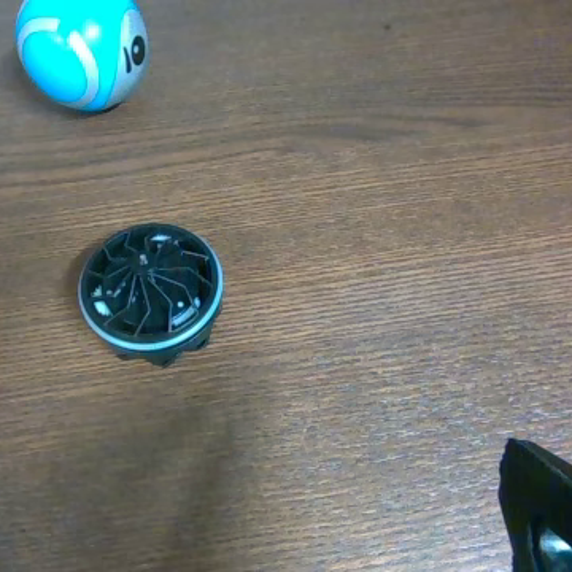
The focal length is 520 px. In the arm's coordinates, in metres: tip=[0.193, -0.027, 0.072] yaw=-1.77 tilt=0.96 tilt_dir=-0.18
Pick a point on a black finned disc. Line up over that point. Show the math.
Black finned disc: pixel (151, 294)
Going straight down, the gripper lands at: (229, 522)
Gap right in the picture ≈ -0.028 m
Gap up in the picture ≈ 0.072 m
Picture right, in the arm's axes = (cos(yaw), sin(yaw)) = (cos(-1.77), sin(-1.77)) = (-0.198, -0.980)
Picture up, in the arm's axes = (-sin(yaw), cos(yaw)) = (0.980, -0.198)
Move = gap right × picture right + gap up × picture up = -0.028 × (-0.198, -0.980) + 0.072 × (0.980, -0.198) = (0.076, 0.013) m
Goal = tip + move = (0.193, -0.027) + (0.076, 0.013) = (0.269, -0.014) m
Distance to move = √(0.076² + 0.013²) = 0.077 m
Already lined up (within 0.02 m)? 0.077 ≥ 0.02, so no
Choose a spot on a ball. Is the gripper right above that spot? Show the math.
Ball: pixel (81, 53)
Going straight down, the gripper lands at: (229, 522)
Gap right in the picture ≈ -0.064 m
Gap up in the picture ≈ 0.180 m
Picture right, in the arm's axes = (cos(yaw), sin(yaw)) = (cos(-1.77), sin(-1.77)) = (-0.198, -0.980)
Picture up, in the arm's axes = (-sin(yaw), cos(yaw)) = (0.980, -0.198)
Move = gap right × picture right + gap up × picture up = -0.064 × (-0.198, -0.980) + 0.180 × (0.980, -0.198) = (0.189, 0.027) m
Goal = tip + move = (0.193, -0.027) + (0.189, 0.027) = (0.382, 0.000) m
Distance to move = √(0.189² + 0.027²) = 0.191 m
Lined up (within 0.02 m)? 0.191 ≥ 0.02, so no
